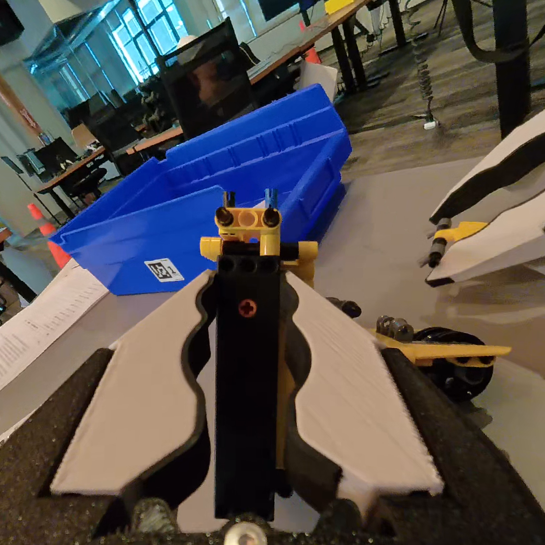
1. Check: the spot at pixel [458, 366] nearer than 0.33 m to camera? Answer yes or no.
yes
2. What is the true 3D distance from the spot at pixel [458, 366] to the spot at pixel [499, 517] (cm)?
10.2 cm
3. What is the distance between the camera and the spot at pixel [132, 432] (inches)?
2.6 in
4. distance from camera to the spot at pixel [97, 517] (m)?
0.053 m
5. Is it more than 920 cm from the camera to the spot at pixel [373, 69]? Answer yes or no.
no
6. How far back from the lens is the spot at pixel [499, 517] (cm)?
5.8 cm
